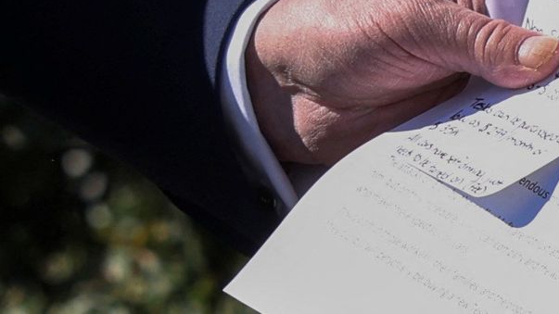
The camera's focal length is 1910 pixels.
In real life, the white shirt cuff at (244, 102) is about 10.9cm long.
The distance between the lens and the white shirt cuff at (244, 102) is 98.3cm.
